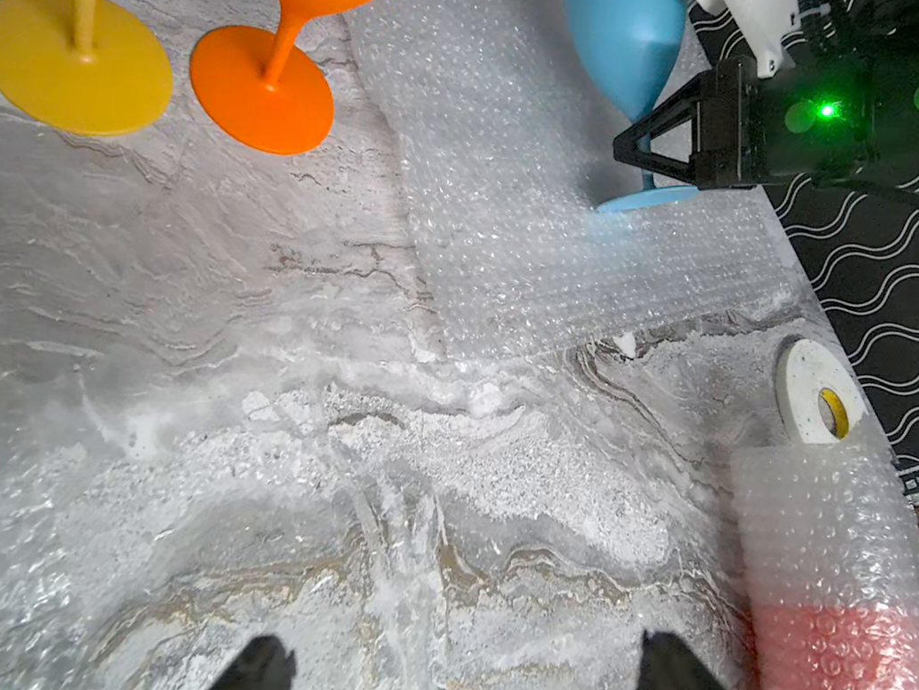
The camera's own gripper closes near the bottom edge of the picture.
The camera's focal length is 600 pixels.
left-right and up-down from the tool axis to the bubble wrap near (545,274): 47 mm to the right, 49 mm down
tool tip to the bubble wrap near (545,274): 311 mm
